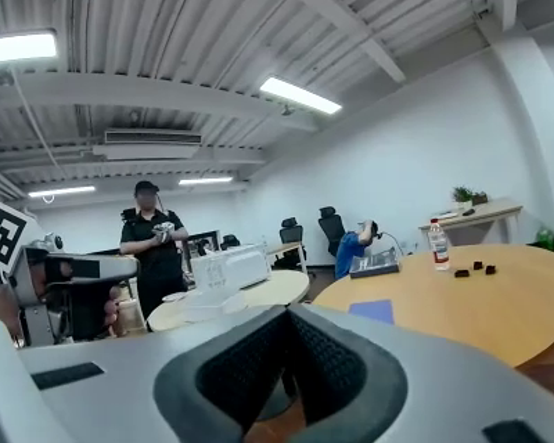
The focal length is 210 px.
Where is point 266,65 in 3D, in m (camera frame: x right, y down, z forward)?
(-0.147, -1.875, 2.145)

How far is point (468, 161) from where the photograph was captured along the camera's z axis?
2004mm

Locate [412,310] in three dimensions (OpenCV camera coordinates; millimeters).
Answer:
(415, 287, 563)

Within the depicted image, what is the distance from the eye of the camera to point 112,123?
240.9 centimetres

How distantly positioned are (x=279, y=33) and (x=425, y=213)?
9.662 feet

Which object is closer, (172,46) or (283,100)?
(172,46)

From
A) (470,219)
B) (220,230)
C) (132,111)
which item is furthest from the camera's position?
(220,230)

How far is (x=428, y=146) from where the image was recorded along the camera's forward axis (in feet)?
7.72

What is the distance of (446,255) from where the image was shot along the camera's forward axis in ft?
2.43

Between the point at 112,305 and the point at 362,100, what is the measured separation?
367.4cm

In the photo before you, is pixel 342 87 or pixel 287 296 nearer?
pixel 287 296

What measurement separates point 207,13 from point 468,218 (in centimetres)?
299.0

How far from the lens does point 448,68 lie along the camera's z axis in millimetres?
1845

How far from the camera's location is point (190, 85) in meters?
2.14

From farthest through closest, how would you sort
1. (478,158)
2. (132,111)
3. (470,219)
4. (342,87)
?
(342,87) → (132,111) → (478,158) → (470,219)

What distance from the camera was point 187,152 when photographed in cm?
334.2

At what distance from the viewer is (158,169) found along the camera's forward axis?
4.55 metres

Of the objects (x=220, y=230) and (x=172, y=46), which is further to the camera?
(x=220, y=230)

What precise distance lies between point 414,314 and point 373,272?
0.47 m

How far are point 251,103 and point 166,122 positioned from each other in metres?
1.36

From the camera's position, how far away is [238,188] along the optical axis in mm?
5756

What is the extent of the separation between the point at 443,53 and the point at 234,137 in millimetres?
3788

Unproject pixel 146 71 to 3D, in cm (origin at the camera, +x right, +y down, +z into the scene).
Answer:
(-145.1, -158.8, 174.9)
